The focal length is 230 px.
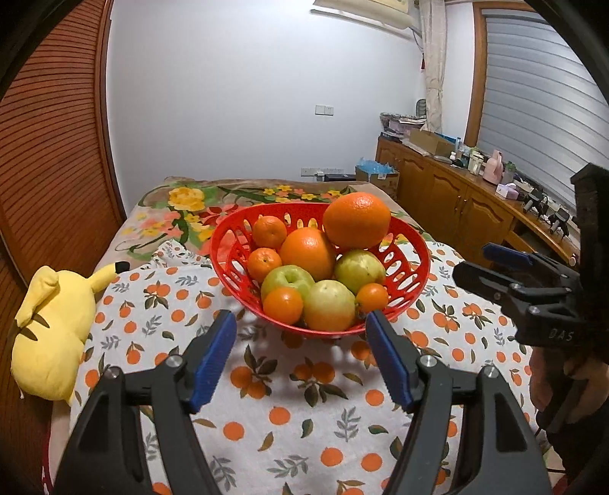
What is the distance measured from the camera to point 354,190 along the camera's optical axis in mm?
1349

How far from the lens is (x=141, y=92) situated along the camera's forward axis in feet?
4.054

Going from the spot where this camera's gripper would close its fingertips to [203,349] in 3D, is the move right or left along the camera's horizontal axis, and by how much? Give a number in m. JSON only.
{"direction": "left", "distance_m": 0.039}

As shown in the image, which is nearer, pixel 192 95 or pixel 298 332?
pixel 298 332

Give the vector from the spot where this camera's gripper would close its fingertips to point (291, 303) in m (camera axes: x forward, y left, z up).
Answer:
(0.075, 0.009, -0.011)

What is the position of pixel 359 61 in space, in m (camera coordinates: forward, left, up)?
(1.513, -0.515, 1.702)

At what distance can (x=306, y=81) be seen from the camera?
1586mm

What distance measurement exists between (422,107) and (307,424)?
2501mm

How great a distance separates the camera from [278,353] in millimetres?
245

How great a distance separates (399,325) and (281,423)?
0.631ft

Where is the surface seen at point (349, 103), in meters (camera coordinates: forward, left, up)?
(1.778, -0.431, 1.350)

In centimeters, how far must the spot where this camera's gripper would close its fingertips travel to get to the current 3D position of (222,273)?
10.8

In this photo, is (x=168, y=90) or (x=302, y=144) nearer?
(x=168, y=90)

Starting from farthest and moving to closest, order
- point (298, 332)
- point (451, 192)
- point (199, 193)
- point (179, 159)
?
point (179, 159) → point (451, 192) → point (199, 193) → point (298, 332)

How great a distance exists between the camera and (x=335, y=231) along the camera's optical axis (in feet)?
0.933

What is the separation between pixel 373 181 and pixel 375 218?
1670 mm

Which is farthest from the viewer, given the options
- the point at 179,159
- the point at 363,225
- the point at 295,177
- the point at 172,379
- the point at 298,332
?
the point at 295,177

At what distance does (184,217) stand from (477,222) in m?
1.609

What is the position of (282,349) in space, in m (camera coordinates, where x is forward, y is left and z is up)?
(0.250, 0.023, -0.110)

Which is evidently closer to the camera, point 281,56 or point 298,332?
point 298,332

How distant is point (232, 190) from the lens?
120.5 cm

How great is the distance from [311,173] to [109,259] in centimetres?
188.7

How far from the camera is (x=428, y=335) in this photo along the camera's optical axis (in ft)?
0.873

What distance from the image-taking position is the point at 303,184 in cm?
136.2

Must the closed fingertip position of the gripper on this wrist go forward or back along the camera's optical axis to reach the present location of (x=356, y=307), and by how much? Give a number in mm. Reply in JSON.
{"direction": "forward", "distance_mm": 112}

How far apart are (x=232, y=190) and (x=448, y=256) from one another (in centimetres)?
110.6

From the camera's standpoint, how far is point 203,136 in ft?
5.532
